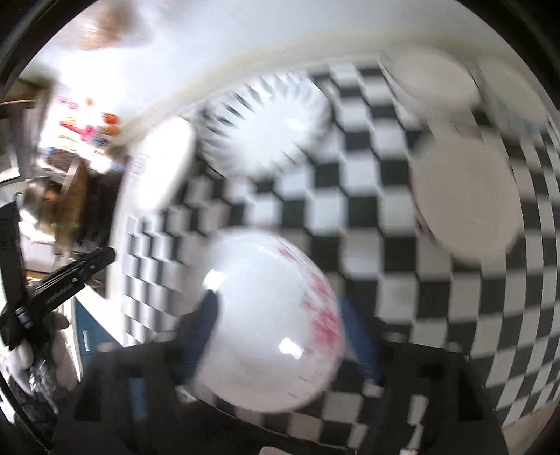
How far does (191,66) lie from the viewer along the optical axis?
0.938ft

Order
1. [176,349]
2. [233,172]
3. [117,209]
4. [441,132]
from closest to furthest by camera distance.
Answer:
[176,349] → [441,132] → [233,172] → [117,209]

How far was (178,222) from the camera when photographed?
13.34 inches

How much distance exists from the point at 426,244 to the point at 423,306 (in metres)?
0.063

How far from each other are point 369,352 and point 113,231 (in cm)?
66.3

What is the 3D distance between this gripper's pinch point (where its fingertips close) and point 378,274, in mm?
121

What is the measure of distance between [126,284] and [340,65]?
61.9cm

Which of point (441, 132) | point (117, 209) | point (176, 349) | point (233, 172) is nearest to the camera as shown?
point (176, 349)

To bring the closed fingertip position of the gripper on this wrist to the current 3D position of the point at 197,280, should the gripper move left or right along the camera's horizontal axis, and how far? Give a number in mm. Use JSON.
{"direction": "left", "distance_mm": 120}

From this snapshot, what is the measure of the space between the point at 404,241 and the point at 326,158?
130 mm

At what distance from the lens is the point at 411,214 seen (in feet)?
0.620

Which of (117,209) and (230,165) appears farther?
(117,209)

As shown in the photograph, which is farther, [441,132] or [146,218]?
[146,218]

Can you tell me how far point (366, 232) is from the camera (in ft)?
0.681

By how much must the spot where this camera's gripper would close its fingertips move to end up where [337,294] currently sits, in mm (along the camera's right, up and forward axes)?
(61, -23, 84)

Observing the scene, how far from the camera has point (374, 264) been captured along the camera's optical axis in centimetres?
20.1

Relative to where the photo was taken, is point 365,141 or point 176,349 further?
point 365,141

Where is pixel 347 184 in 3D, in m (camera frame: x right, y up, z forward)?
(0.076, 0.059, 0.222)

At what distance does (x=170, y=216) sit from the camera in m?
0.352

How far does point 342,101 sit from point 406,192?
0.496ft

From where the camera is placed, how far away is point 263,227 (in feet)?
0.854

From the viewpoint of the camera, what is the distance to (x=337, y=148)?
0.761 ft

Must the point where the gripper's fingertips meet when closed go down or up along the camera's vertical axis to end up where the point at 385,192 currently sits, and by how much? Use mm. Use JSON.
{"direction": "up", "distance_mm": 85}

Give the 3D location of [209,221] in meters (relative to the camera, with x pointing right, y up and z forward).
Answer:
(-0.101, 0.025, 0.304)

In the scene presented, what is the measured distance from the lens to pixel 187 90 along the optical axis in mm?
360

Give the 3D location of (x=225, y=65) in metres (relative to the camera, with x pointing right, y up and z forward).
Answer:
(-0.100, 0.327, 0.297)

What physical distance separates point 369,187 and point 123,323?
592 mm
